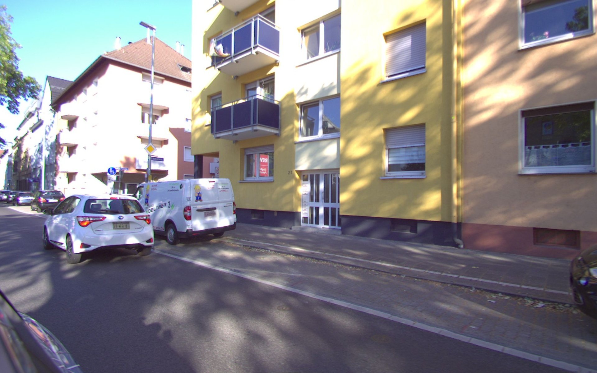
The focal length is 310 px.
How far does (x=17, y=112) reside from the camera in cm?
2841

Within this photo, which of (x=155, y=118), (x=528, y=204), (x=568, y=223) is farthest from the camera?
(x=155, y=118)

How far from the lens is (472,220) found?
767 centimetres

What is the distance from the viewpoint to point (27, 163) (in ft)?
184

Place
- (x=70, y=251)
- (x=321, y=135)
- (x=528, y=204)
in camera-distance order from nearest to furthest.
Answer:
(x=528, y=204) < (x=70, y=251) < (x=321, y=135)

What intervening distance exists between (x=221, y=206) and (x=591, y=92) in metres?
9.03

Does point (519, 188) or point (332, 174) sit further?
point (332, 174)

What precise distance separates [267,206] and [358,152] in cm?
446

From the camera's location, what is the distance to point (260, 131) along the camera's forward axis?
1159 centimetres

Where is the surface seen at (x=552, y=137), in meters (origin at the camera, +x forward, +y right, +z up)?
(9.80, 8.17, 1.48)

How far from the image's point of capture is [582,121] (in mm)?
9580

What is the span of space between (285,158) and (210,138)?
17.1 feet

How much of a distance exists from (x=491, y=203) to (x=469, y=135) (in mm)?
1685

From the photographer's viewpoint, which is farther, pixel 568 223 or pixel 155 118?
pixel 155 118

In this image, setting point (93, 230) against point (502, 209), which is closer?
point (93, 230)

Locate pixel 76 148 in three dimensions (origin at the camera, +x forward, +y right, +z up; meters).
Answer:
(31.66, -22.21, 3.67)

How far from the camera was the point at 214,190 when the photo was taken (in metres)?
9.13

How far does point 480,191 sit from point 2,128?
63.1m

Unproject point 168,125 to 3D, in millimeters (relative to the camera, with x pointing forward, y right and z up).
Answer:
(28639, -11554, 5362)

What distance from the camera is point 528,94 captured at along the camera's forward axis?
23.0ft

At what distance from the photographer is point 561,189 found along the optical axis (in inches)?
259

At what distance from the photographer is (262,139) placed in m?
12.6

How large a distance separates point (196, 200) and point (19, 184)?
76.0 meters
